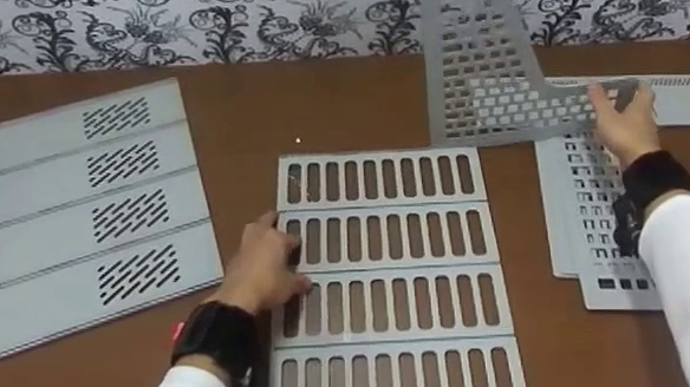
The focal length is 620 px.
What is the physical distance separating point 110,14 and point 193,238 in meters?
0.32

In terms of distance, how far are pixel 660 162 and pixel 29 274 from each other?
686 millimetres

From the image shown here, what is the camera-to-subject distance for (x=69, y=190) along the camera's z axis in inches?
30.88

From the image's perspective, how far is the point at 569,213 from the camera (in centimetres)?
73.4

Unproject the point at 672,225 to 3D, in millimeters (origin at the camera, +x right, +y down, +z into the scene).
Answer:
(282, 27, 532)

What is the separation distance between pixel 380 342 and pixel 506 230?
0.652 feet

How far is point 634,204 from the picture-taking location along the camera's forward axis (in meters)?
0.60

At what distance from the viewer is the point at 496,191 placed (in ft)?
2.50

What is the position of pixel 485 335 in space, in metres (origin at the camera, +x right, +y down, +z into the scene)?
(0.147, 0.145, 0.670)

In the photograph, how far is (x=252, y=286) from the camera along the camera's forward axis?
59.2 cm

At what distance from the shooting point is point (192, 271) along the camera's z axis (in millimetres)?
724

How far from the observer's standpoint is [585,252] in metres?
0.71

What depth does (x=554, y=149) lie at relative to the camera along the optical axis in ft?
2.57

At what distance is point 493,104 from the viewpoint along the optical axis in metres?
0.73

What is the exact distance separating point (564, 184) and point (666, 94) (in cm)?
21.8

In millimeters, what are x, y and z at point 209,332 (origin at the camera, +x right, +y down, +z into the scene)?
(-114, 114, 548)
